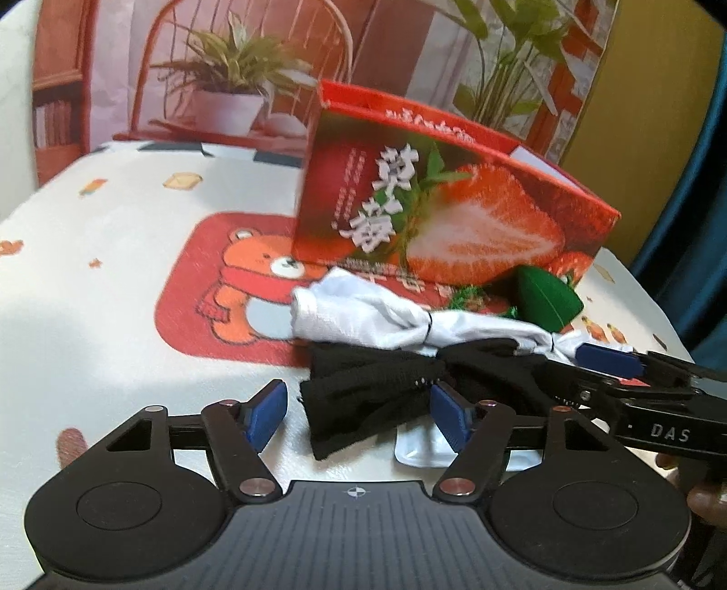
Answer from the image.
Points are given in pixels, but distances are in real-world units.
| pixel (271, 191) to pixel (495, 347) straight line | 29.5 cm |
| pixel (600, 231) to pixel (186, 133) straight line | 70.4 cm |
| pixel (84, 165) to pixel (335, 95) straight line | 37.4 cm |
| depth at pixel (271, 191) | 36.5 cm |
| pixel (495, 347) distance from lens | 19.4 cm |
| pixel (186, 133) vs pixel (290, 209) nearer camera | pixel (290, 209) |
